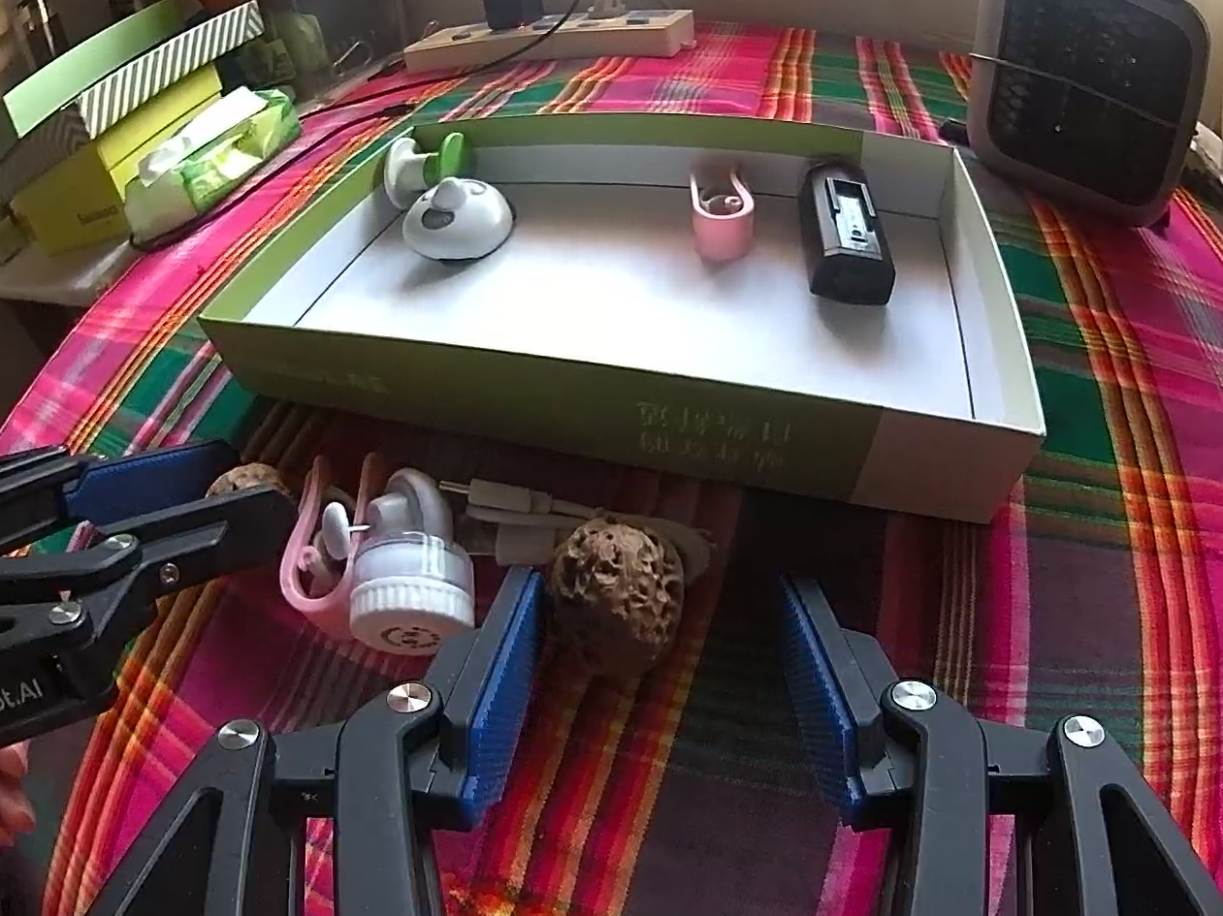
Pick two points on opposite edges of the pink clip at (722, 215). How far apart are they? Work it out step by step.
Actual span ≈ 2.0 cm
Opposite edges: (691, 217), (752, 214)
Span in the image = √((752 − 691)² + (217 − 214)²) = 61 px
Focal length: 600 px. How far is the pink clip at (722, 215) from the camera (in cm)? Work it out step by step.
Depth = focal length × actual span / span in the image = 600 × 2.0 / 61 = 19.7 cm
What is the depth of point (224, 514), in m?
0.109
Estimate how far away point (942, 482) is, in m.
0.119
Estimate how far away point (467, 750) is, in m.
0.069
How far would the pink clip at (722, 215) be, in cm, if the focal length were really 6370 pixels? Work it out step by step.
Depth = focal length × actual span / span in the image = 6370 × 2.0 / 61 = 208.9 cm
